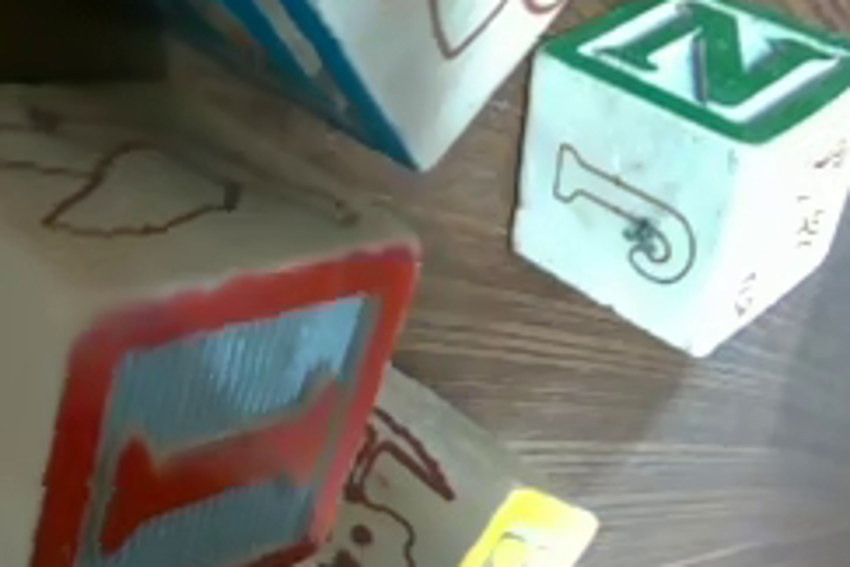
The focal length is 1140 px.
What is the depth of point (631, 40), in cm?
13.4
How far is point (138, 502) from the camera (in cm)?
7.2
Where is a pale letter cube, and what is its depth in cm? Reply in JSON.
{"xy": [120, 295], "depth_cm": 6.4}
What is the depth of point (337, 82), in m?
0.071
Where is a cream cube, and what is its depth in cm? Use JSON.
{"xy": [704, 103], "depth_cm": 12.3}
